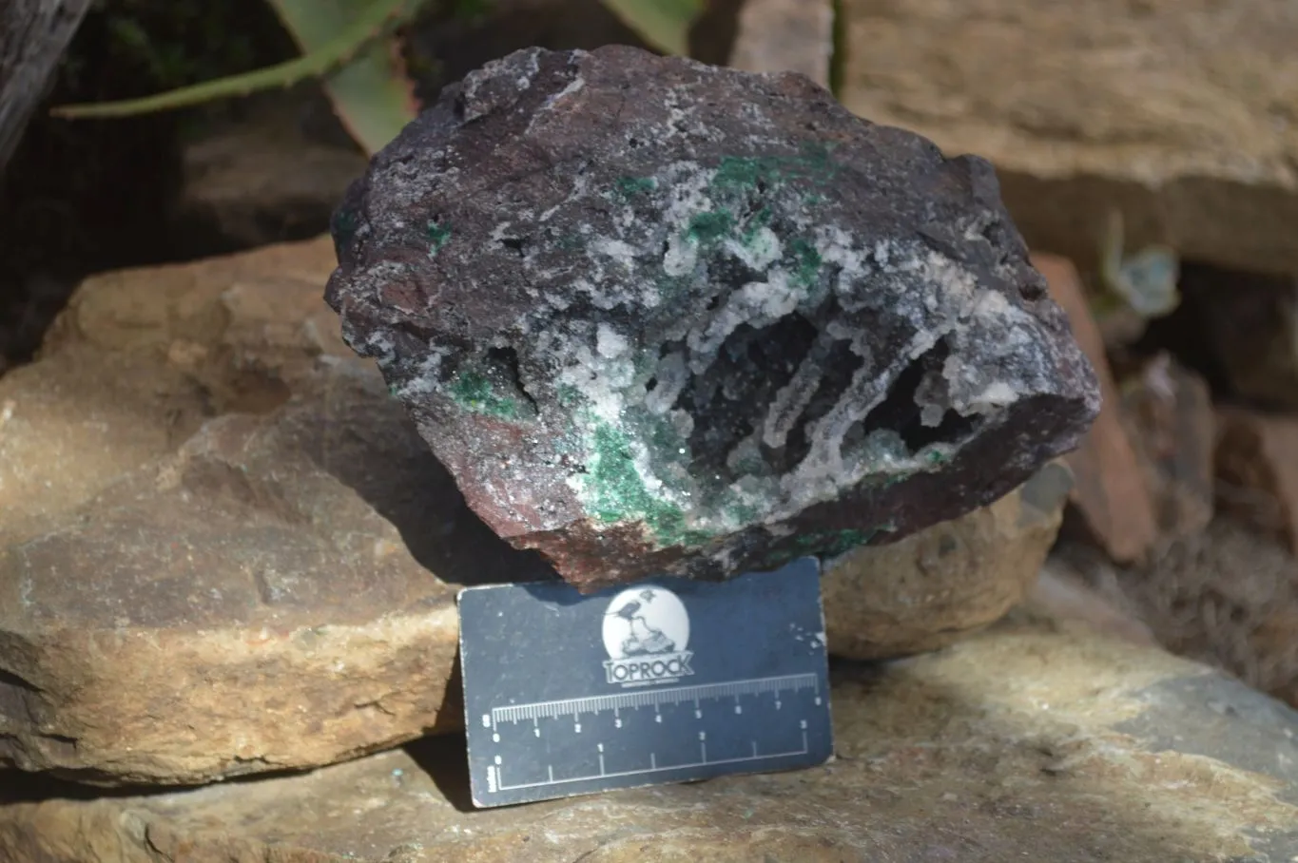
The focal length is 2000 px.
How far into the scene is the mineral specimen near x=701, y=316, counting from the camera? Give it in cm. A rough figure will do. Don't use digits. Forty-eight centimetres
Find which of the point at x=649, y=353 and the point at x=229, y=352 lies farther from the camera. The point at x=229, y=352
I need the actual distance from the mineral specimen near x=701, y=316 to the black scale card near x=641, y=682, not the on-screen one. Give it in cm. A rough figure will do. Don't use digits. Nine centimetres
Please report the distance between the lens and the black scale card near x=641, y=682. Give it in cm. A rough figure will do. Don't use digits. Fifty centimetres
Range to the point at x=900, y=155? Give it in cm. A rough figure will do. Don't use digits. Fifty-one centimetres
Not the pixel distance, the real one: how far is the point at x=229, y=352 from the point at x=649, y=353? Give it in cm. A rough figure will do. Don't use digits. Fifteen centimetres
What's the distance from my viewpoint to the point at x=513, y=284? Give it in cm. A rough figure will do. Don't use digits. Forty-eight centimetres
